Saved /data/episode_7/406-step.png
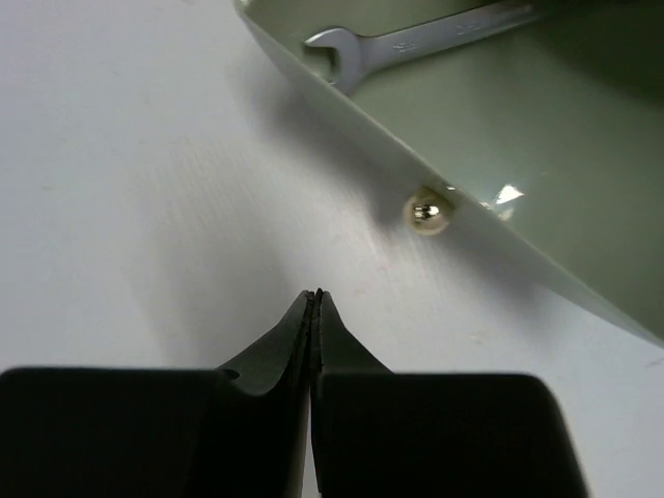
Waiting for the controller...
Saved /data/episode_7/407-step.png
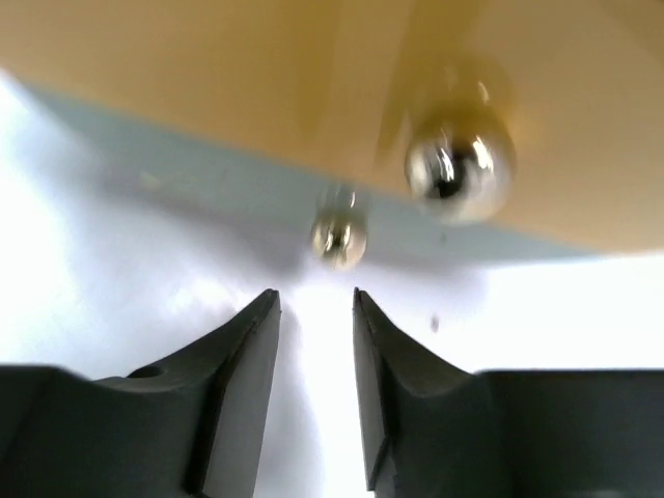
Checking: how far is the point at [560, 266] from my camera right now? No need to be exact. 270 millimetres
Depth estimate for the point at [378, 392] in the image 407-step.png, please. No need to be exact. 76 millimetres
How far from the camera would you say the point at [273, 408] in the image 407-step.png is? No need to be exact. 198 millimetres
